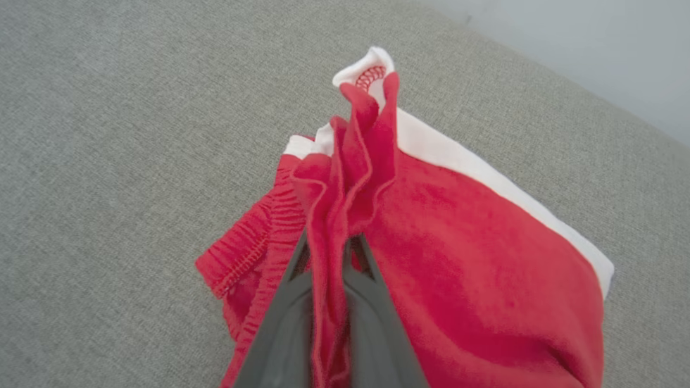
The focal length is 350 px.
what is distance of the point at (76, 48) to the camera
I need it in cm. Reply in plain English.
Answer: In camera coordinates, the point at (76, 48) has a depth of 20.9 centimeters.
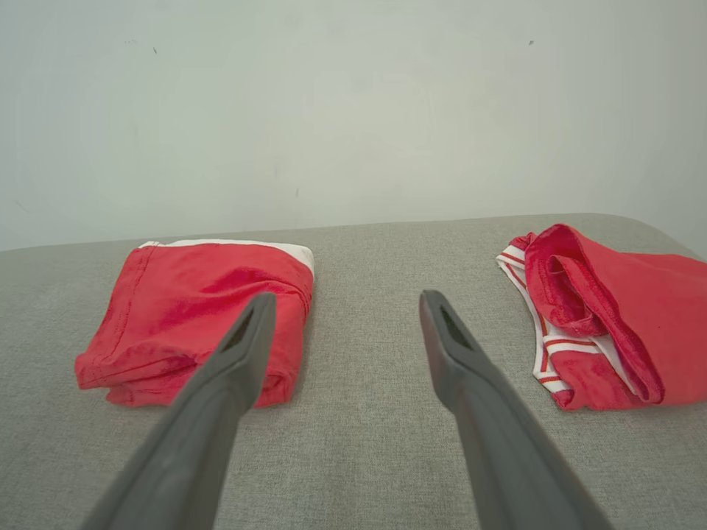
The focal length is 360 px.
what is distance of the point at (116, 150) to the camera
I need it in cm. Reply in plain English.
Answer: In camera coordinates, the point at (116, 150) has a depth of 65.7 centimeters.
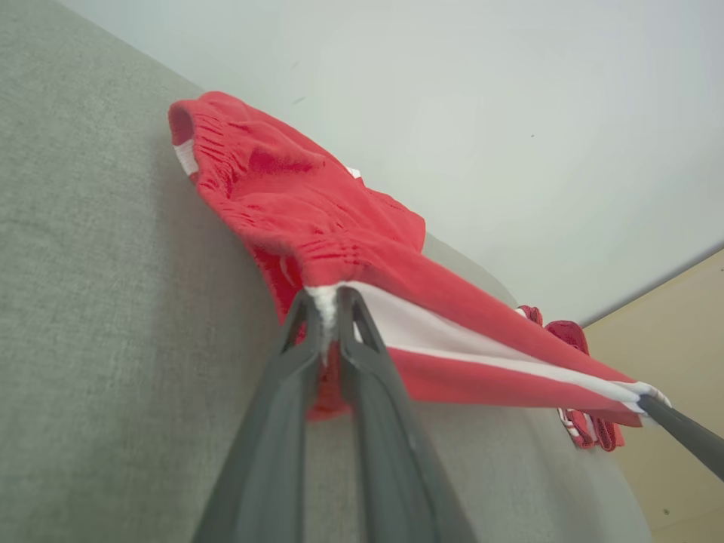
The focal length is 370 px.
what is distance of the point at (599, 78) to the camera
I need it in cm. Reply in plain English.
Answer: In camera coordinates, the point at (599, 78) has a depth of 65.8 centimeters.
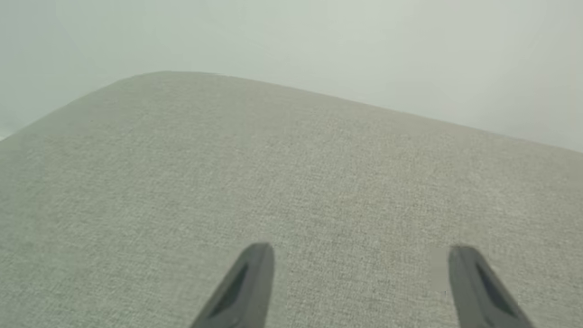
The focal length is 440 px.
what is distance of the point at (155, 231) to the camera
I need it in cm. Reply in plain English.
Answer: In camera coordinates, the point at (155, 231) has a depth of 25.8 centimeters.
